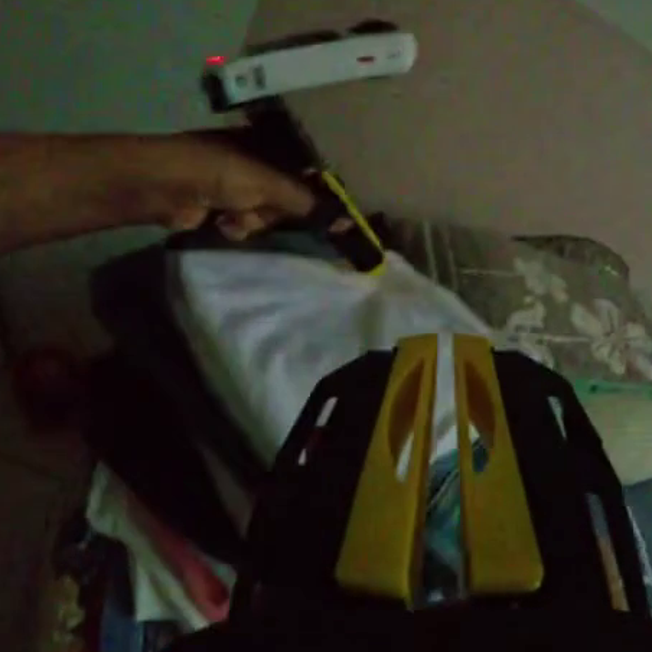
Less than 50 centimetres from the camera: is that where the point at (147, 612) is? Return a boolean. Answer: True
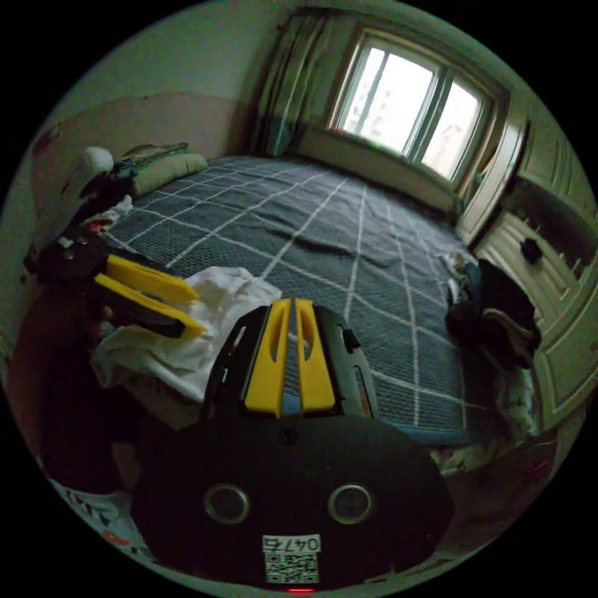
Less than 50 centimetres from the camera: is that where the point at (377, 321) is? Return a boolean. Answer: True
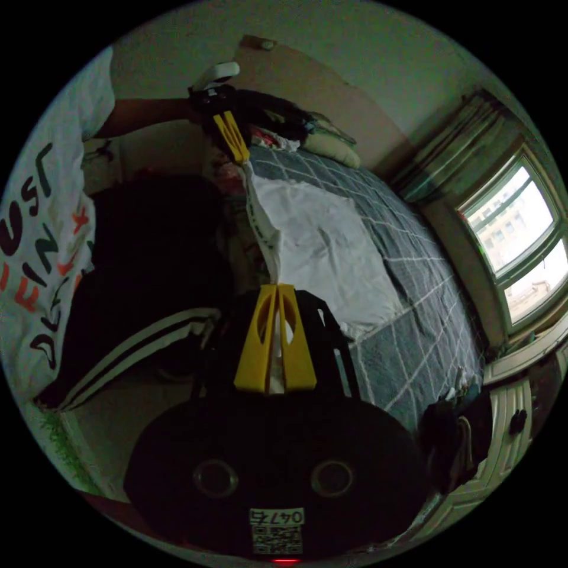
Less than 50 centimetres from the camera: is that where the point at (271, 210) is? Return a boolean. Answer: True
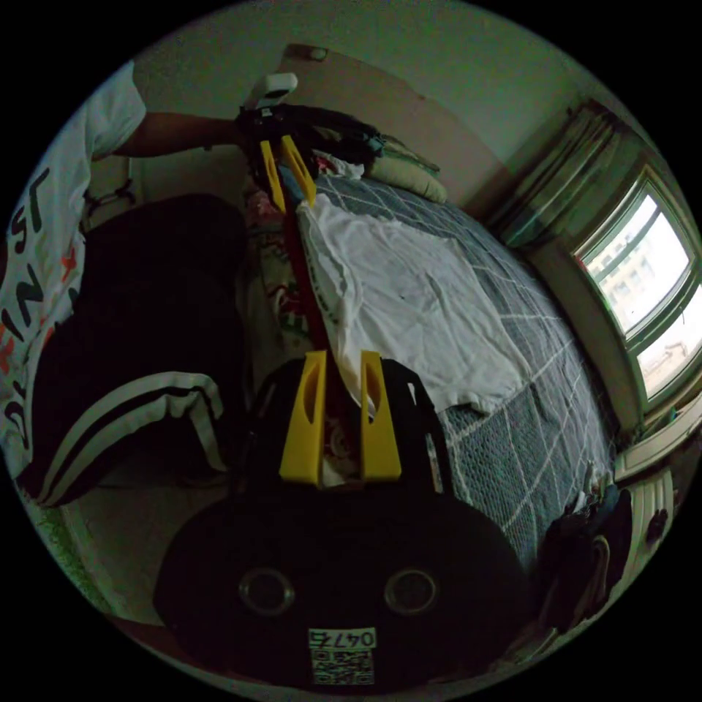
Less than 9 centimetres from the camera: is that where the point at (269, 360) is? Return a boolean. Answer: False
